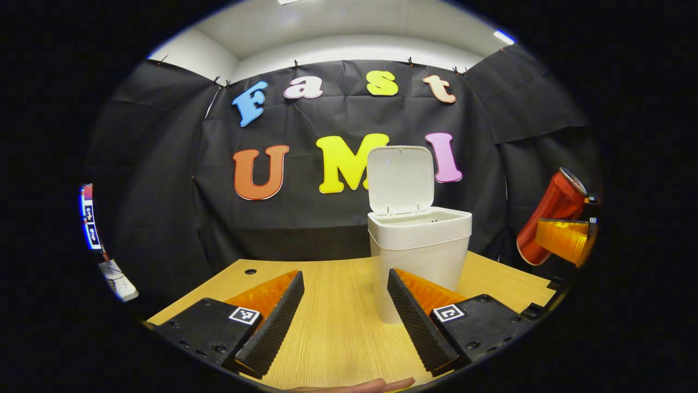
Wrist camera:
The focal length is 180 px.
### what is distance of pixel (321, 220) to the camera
approx. 73.5cm

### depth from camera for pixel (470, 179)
approx. 74.4cm

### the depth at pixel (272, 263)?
approx. 66.6cm

